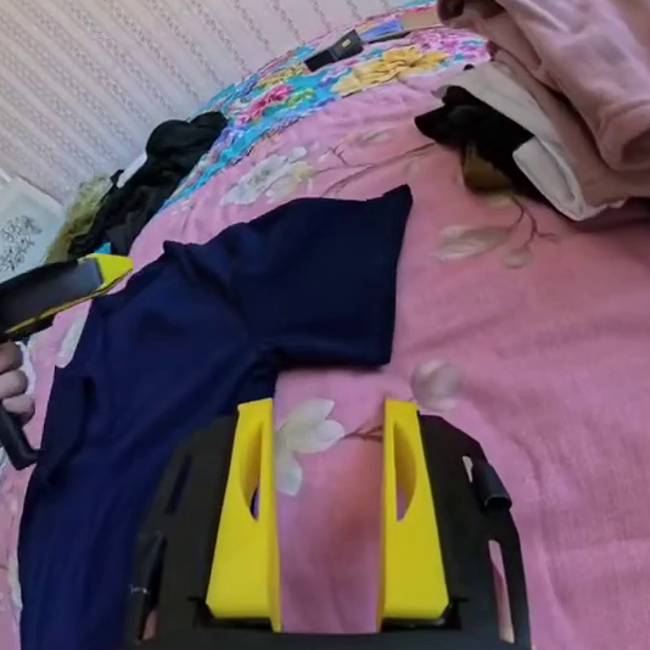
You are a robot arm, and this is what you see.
**Question:** Which object has the greater depth, point <346, 160> or point <358, 566>?
**Answer:** point <346, 160>

**Question:** Which object has the greater depth, point <353, 575> or point <140, 418>?
**Answer:** point <140, 418>

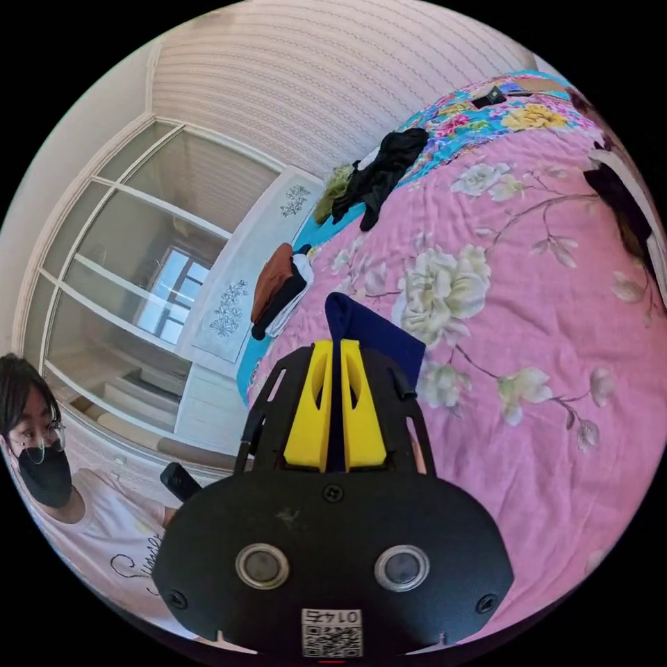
**Question:** Which object has the greater depth, point <444, 189> or point <465, 196>?
**Answer:** point <444, 189>

**Question:** Which object has the greater depth, point <201, 465> or point <265, 350>?
**Answer:** point <201, 465>

